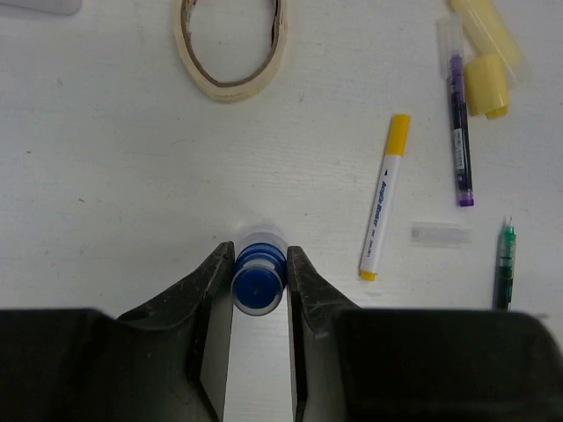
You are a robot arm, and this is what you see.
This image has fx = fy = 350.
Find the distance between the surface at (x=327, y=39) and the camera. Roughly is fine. 0.25 m
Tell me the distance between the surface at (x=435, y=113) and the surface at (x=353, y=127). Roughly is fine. 0.07 m
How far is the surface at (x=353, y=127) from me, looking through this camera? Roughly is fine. 0.25 m
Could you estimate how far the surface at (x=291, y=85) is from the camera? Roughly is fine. 0.25 m
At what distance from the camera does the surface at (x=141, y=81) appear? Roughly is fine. 0.24 m
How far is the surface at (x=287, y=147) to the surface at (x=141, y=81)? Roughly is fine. 0.11 m
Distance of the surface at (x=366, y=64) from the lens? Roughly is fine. 0.25 m
